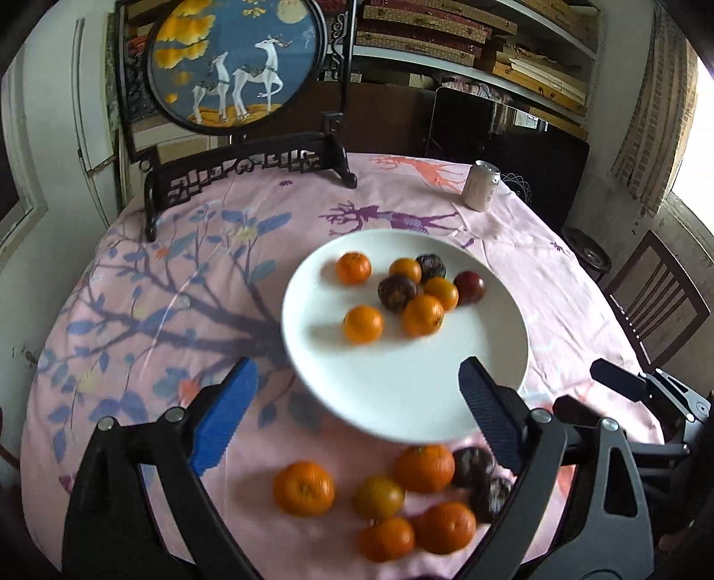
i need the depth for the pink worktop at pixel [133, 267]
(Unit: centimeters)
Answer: 30.3 cm.
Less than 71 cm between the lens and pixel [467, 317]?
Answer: Yes.
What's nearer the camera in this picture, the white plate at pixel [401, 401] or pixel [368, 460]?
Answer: Pixel [368, 460].
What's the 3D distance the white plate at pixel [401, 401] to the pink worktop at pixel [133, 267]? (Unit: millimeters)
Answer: 395 mm.
